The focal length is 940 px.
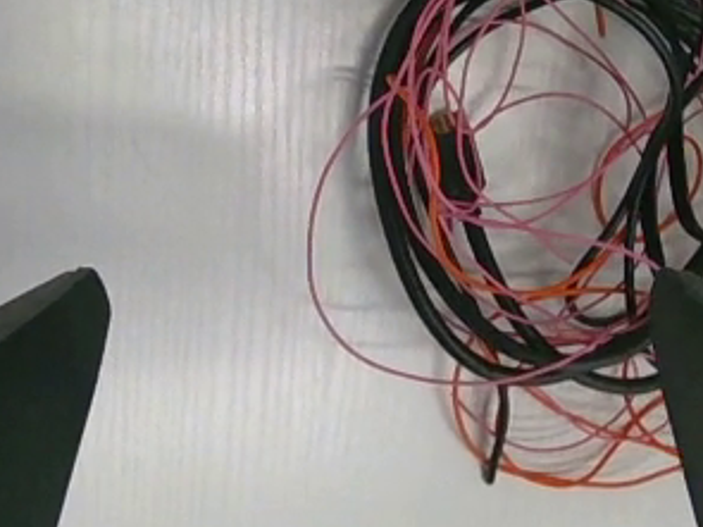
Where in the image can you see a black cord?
(384, 108)

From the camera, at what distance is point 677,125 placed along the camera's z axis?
0.279 metres

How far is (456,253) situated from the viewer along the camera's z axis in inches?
11.75

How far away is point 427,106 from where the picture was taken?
0.877 feet

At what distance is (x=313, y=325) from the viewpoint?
0.291 meters

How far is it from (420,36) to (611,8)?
0.250 feet

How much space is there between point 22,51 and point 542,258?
0.571 feet

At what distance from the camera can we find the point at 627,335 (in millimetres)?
293

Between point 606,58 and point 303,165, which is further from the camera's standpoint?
point 606,58

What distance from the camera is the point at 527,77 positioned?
29.7cm

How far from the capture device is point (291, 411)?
29.5 cm

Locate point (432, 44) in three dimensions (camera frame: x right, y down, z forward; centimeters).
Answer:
(2.4, -6.5, 27.4)

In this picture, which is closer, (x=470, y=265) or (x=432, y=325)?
(x=432, y=325)

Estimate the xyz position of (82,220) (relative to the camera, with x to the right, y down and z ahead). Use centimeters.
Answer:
(-7.4, -1.2, 26.1)

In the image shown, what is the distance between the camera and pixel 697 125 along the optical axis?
0.322 metres

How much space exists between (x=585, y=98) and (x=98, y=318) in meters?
0.198

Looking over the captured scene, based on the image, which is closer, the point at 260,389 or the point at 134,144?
the point at 134,144

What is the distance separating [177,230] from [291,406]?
2.63 inches
